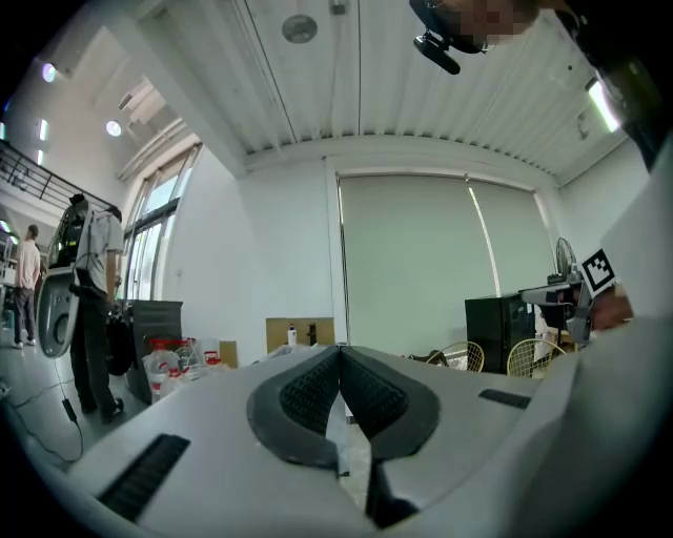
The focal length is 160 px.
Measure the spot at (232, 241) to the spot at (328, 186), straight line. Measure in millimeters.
1157 millimeters
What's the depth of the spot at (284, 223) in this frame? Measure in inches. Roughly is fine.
58 inches
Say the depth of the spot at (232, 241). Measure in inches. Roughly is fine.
59 inches
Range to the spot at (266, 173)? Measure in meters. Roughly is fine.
1.61 meters
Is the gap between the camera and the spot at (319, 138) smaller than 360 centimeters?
Yes
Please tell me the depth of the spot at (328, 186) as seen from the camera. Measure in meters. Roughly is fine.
1.49 meters
